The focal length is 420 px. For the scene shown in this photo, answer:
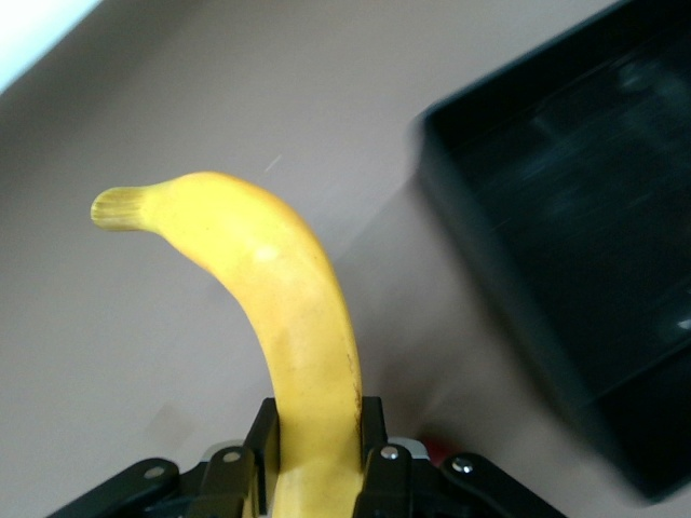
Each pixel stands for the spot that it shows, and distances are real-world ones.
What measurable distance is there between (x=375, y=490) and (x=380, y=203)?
0.247 meters

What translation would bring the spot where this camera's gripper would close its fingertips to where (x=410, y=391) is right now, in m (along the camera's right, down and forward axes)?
(0.057, 0.033, 0.148)

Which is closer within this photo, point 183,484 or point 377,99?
point 183,484

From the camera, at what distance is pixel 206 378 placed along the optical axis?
0.311m

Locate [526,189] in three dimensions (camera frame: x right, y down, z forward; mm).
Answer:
(137, -57, 322)

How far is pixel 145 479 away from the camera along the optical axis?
0.344 ft

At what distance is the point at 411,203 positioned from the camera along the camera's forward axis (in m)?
0.321

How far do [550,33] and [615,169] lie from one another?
12.0 cm

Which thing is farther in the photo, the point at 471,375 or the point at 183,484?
the point at 471,375

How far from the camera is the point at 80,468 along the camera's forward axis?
0.306 metres

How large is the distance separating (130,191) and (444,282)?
0.744 ft

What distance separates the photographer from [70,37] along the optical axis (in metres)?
0.328

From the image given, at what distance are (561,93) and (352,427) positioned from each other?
0.312m

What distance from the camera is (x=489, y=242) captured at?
32.0 centimetres

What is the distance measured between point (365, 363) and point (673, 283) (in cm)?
24.4

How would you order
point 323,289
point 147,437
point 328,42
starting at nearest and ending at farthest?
point 323,289 < point 147,437 < point 328,42

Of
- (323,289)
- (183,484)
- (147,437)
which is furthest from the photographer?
(147,437)

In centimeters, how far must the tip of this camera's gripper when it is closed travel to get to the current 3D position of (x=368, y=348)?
15.2

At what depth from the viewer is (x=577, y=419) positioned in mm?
309

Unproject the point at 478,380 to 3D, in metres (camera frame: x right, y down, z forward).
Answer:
(0.098, 0.088, 0.314)

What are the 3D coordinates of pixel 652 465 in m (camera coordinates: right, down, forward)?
(0.182, 0.121, 0.248)

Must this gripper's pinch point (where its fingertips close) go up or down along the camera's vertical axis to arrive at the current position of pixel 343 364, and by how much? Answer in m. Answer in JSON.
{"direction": "up", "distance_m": 0.029}

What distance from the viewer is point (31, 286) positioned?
314 millimetres

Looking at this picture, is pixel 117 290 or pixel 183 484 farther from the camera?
pixel 117 290

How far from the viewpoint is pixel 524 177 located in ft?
1.057

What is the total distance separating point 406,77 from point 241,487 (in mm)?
311

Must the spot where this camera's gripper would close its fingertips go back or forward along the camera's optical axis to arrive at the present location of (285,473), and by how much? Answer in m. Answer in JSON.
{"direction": "back", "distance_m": 0.020}
